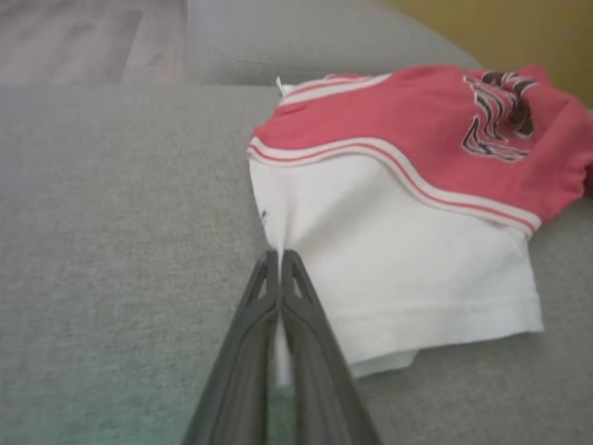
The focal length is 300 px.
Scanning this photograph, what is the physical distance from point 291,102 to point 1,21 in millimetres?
2029

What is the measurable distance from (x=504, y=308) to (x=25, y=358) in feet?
0.56

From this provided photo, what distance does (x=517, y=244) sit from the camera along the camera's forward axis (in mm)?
138

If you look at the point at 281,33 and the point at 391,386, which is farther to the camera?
the point at 281,33

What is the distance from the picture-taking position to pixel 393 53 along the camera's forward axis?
51.7 centimetres

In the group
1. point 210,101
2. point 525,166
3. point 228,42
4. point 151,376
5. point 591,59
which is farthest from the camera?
point 591,59

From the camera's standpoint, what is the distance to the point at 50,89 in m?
0.22

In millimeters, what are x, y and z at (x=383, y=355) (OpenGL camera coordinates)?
(30, -45, -102)

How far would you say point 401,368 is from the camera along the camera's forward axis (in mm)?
105

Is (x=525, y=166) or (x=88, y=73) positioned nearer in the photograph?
(x=525, y=166)

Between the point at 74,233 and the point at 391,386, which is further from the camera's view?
the point at 74,233

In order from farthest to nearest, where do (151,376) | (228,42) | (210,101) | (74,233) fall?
(228,42), (210,101), (74,233), (151,376)

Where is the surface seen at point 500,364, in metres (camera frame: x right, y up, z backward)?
(0.075, -0.052, -0.111)

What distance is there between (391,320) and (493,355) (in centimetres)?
4.3

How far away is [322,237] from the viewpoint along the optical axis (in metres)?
0.13

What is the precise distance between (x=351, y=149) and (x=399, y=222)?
0.04 meters

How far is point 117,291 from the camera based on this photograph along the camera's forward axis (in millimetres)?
105

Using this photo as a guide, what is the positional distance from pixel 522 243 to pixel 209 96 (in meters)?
0.23

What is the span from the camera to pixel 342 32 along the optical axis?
0.52 metres

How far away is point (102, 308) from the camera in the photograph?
3.95 inches

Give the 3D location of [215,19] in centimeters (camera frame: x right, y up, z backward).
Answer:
(-14.4, 36.4, -53.8)

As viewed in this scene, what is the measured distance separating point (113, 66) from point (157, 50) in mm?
252

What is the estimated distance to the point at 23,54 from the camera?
1110 mm
